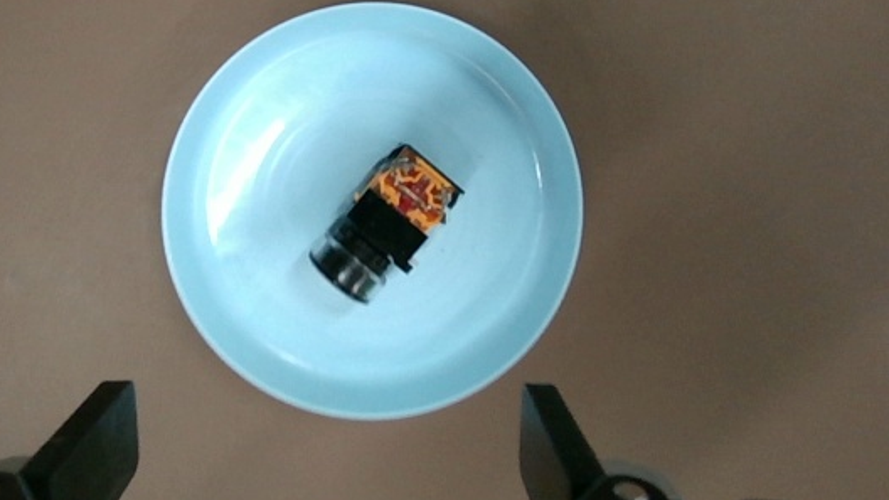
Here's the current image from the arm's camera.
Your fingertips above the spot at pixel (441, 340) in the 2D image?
no

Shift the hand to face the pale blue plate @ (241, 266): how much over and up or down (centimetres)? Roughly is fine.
left by 5 centimetres, then up by 1 centimetre

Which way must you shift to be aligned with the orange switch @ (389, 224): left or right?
right

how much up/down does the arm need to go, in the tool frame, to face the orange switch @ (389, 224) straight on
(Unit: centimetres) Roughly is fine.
up by 3 centimetres

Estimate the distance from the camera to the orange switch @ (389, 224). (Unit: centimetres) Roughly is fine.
approximately 28 centimetres

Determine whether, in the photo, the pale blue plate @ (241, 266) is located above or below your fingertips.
above

